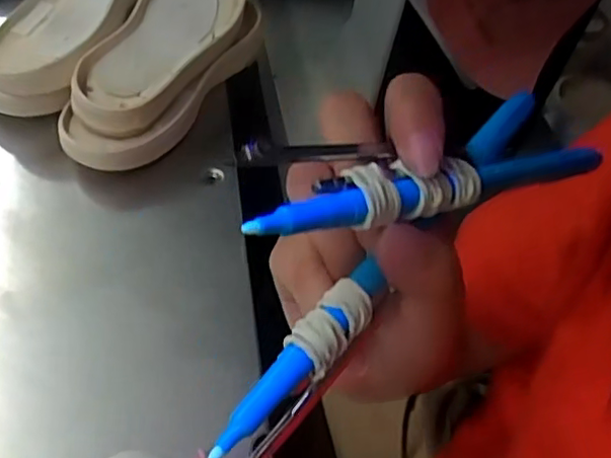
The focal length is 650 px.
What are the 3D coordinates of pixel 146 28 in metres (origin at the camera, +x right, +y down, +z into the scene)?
(-0.143, -0.180, 0.577)

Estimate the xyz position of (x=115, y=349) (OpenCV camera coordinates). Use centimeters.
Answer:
(-12.9, 8.1, 43.3)

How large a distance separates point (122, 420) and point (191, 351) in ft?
0.210

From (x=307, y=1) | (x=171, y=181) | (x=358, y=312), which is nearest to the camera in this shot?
(x=358, y=312)

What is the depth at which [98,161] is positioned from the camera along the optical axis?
1.648 feet

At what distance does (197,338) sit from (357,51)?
0.324m

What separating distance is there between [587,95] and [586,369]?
64.9cm

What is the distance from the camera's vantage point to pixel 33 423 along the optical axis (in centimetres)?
39.4

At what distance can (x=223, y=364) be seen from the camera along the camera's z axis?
17.15 inches

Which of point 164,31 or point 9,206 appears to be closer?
point 9,206

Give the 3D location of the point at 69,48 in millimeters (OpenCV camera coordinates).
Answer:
(-199, -153, 538)

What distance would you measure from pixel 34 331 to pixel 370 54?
1.213ft

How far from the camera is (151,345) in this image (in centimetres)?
43.8

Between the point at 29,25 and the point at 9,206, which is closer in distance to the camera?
the point at 9,206

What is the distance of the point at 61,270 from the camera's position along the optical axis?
1.523 ft

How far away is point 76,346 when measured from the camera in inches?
16.93

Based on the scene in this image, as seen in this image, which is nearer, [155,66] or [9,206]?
[9,206]

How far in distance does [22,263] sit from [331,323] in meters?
0.348

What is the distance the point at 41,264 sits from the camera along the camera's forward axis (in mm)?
462

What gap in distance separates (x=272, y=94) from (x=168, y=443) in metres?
0.417

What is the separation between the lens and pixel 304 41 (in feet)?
2.601

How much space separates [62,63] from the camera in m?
0.513

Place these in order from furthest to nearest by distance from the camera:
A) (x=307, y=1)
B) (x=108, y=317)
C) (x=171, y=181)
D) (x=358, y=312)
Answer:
(x=307, y=1) → (x=171, y=181) → (x=108, y=317) → (x=358, y=312)
